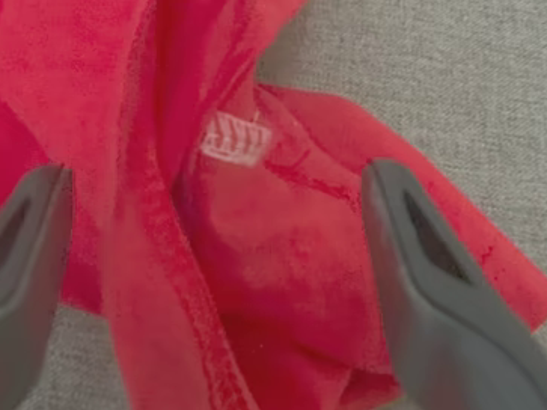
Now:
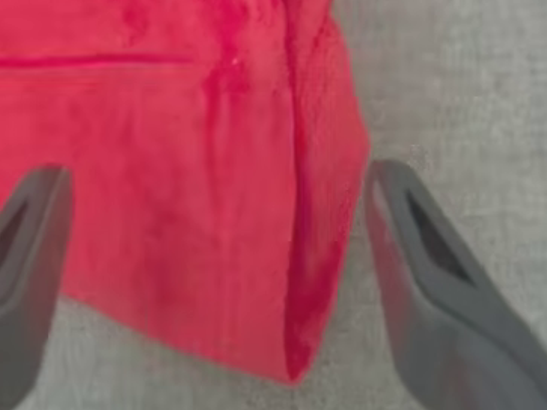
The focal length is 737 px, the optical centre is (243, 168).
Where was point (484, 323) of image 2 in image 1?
on the gripper
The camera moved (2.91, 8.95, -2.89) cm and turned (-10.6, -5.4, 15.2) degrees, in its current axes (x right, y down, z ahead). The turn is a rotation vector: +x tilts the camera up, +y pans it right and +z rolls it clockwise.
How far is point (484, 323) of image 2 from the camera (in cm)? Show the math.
In image 1: it moves with the camera, so can't triangulate
Estimated depth ≈ 8.0 cm
